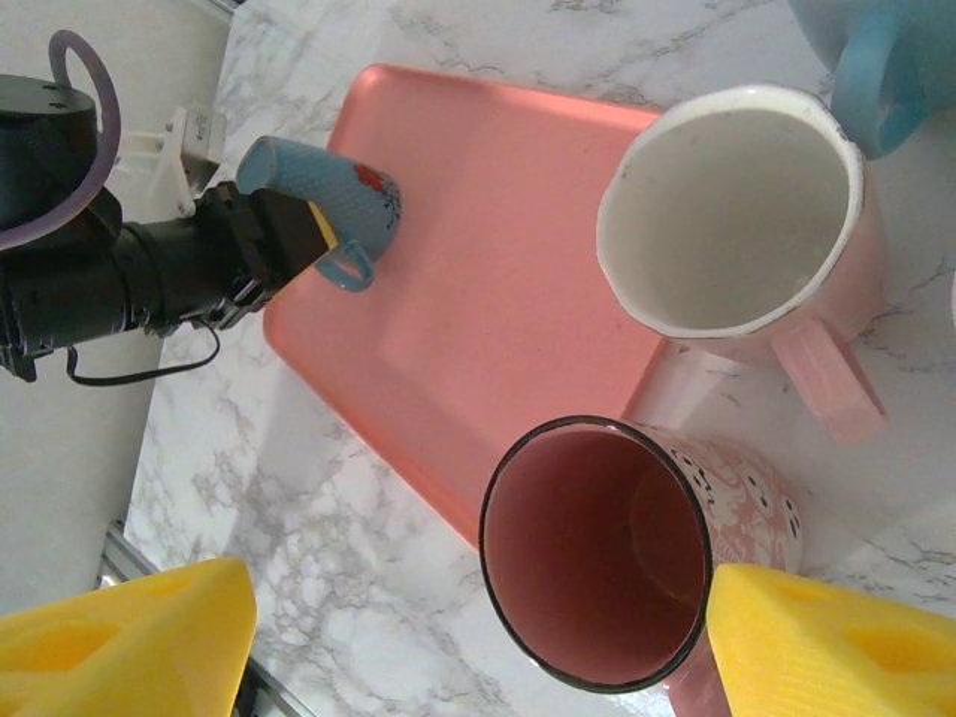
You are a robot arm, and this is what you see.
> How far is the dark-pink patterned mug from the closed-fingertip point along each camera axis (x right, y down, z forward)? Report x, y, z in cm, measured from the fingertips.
(5.5, 5.1, 17.5)
